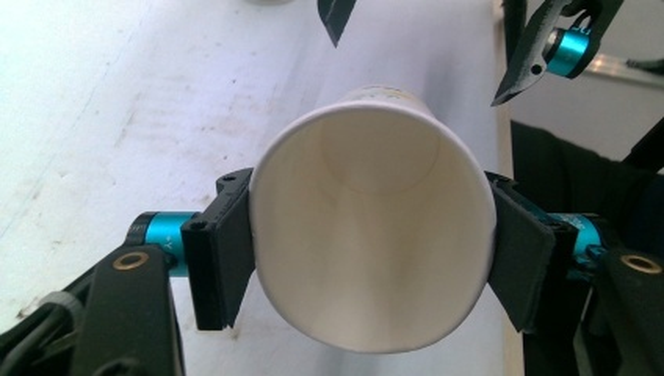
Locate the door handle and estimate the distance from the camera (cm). no door handle in view
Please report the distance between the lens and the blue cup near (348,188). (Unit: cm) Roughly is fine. not in the image
